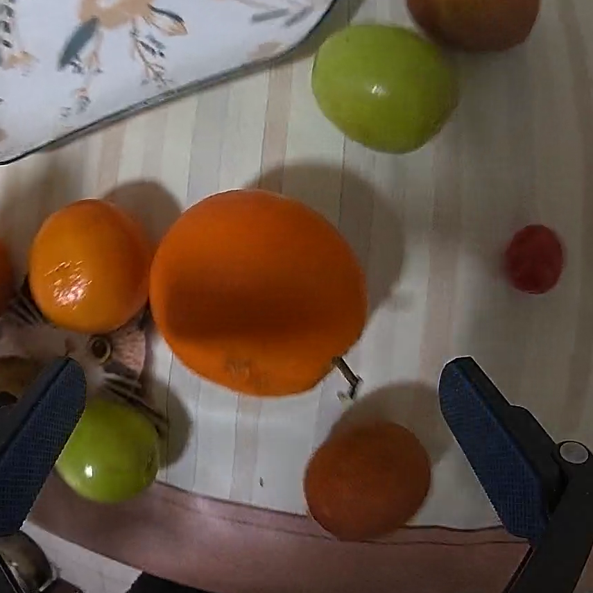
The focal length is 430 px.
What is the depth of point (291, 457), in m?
0.19
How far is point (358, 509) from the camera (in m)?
0.14
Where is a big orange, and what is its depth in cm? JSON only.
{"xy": [258, 294], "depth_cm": 13.6}
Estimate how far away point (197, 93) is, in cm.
22.0
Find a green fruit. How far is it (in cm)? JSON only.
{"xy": [385, 84], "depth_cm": 15.2}
